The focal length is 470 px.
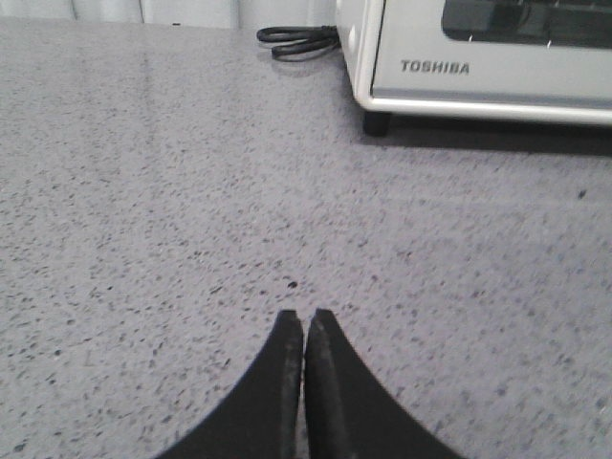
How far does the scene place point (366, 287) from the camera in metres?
0.205

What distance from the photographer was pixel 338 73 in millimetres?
447

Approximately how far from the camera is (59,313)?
18.6cm

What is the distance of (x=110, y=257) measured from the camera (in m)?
0.214

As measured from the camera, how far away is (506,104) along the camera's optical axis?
284mm

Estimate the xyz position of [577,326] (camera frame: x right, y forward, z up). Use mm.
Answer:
(108, 190, -46)

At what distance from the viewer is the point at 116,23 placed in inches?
21.88

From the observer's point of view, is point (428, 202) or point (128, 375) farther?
point (428, 202)

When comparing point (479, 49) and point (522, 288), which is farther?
point (479, 49)

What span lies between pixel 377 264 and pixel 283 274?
0.044 m

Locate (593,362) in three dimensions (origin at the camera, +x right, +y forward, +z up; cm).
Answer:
(10.4, 17.2, -5.5)

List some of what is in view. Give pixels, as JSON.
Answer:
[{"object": "black power cord", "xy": [297, 40]}]

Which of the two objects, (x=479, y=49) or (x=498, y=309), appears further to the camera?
(x=479, y=49)

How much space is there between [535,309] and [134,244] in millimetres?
179

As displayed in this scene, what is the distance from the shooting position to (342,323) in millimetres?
188

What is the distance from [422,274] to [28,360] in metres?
0.159

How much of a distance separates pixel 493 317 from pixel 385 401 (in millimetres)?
134

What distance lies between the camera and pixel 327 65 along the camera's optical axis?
1.521 feet
